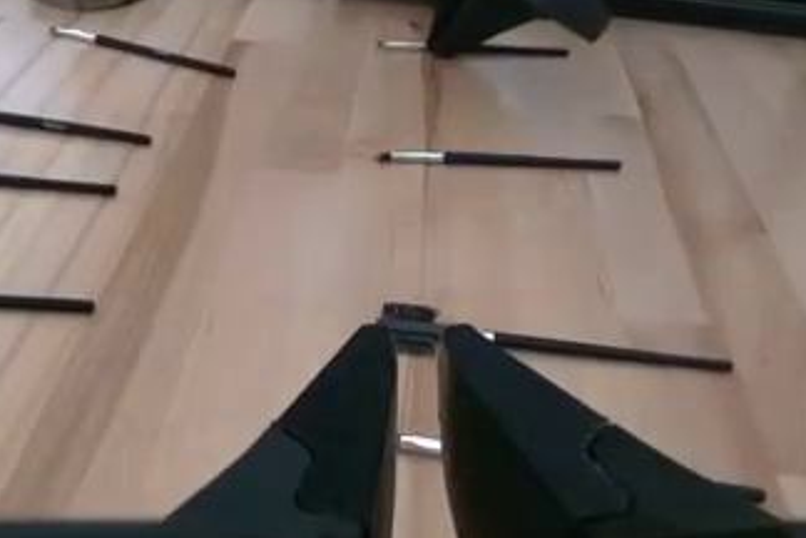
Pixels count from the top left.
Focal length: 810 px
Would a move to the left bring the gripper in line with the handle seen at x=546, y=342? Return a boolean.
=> False
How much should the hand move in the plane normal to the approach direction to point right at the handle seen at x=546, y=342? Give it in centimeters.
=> right 7.6, down 11.1
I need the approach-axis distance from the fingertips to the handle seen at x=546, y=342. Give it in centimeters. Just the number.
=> 21.5
